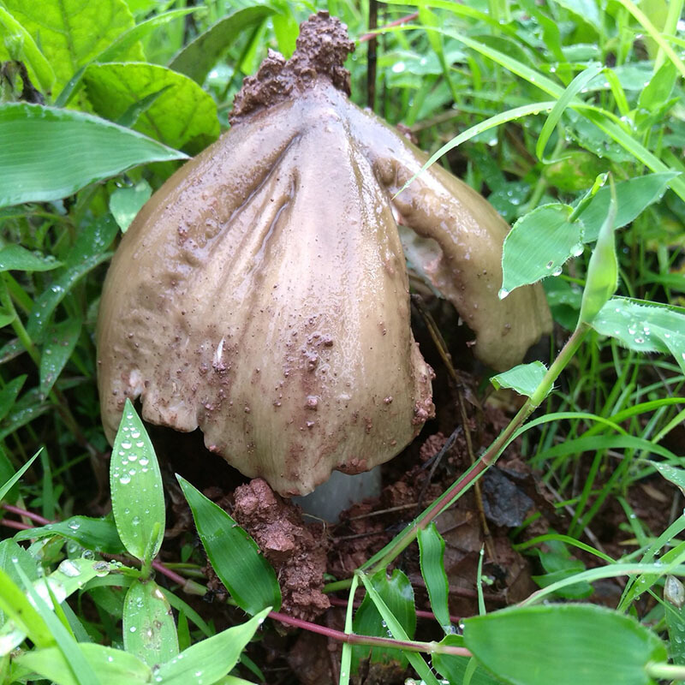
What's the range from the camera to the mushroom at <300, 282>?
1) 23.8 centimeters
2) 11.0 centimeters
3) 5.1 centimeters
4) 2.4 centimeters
1
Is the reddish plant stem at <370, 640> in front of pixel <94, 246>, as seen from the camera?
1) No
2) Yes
2
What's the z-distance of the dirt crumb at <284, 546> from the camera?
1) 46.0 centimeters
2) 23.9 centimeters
2
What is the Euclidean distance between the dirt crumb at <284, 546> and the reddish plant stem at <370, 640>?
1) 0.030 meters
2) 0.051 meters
1
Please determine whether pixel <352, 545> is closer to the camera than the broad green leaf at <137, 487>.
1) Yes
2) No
2
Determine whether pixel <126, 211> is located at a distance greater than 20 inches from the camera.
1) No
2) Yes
1
